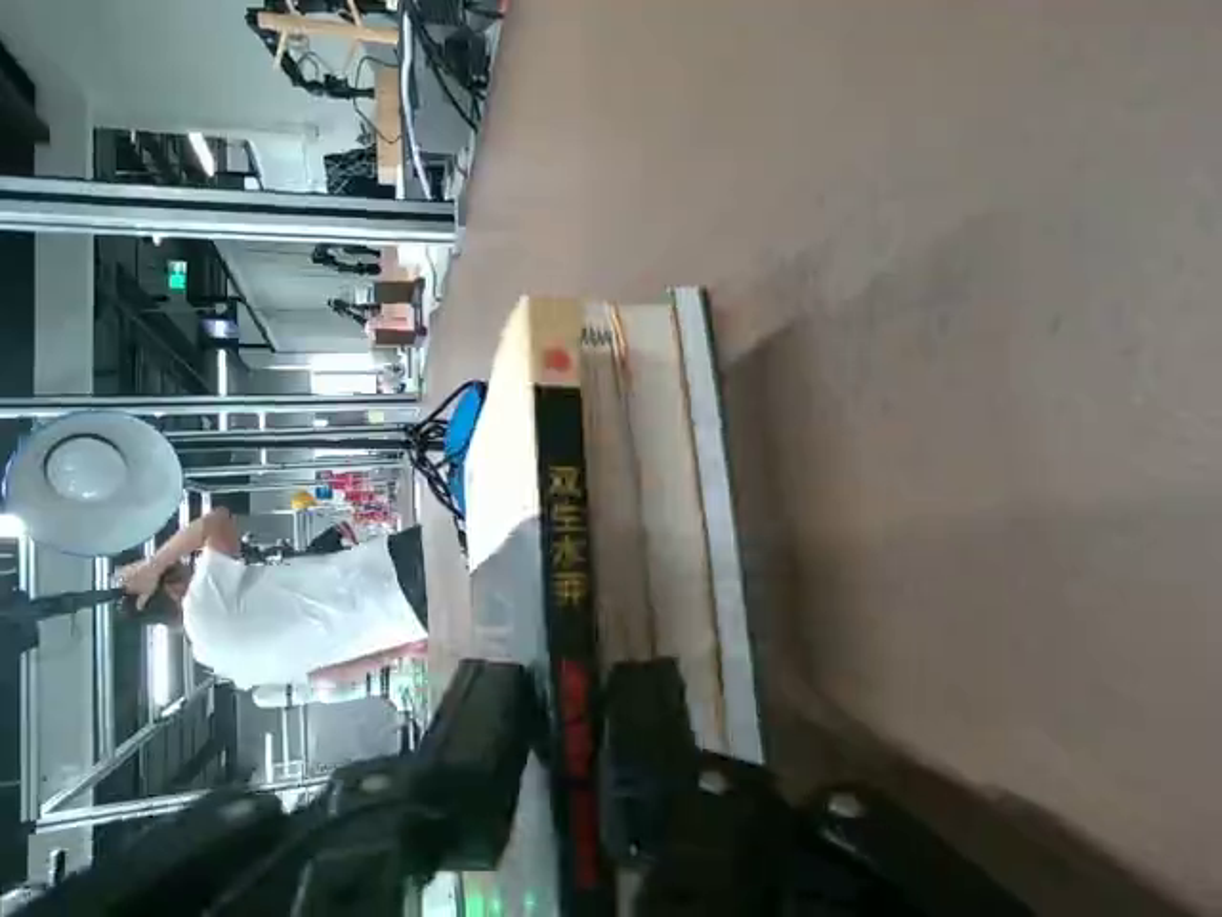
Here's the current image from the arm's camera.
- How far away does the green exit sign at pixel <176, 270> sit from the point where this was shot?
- 532.7cm.
